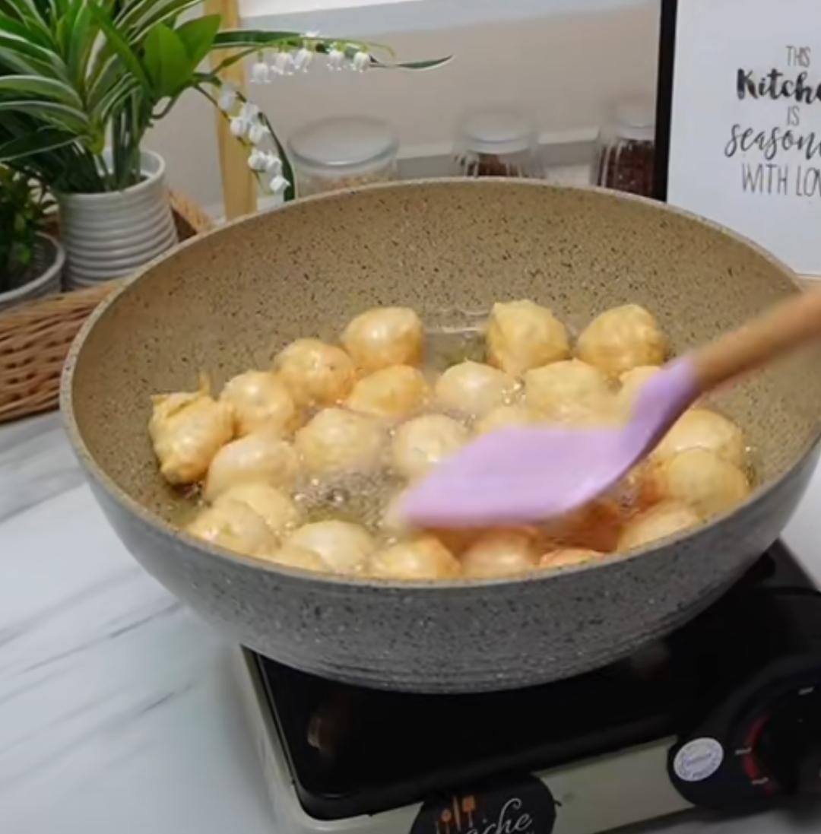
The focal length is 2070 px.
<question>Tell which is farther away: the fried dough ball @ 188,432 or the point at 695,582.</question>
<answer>the fried dough ball @ 188,432</answer>
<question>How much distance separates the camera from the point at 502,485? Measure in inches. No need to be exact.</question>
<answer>29 inches</answer>
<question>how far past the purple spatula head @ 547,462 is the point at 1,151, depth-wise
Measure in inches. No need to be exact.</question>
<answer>7 inches</answer>
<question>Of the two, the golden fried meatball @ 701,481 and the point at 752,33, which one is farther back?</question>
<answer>the point at 752,33</answer>
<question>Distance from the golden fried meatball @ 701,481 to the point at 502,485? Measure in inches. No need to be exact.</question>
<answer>3 inches</answer>
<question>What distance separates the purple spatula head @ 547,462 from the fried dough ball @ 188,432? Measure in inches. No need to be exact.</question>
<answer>6 inches</answer>
